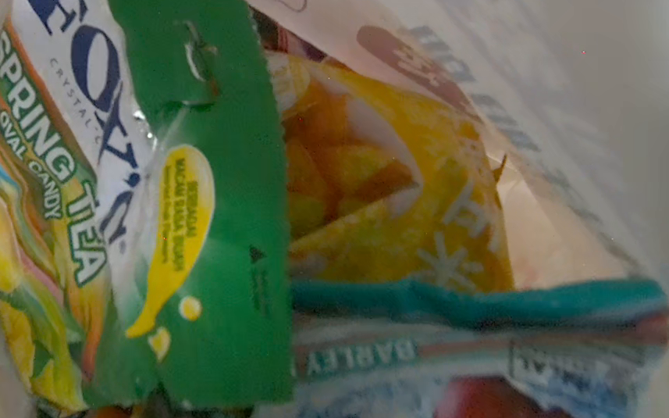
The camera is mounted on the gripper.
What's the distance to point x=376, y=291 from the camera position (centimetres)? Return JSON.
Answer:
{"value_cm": 11.6}
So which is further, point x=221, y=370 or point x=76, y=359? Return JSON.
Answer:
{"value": "point x=76, y=359"}
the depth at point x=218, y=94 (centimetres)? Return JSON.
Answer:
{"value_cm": 9.2}
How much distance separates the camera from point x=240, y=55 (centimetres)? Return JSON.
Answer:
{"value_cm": 9.5}
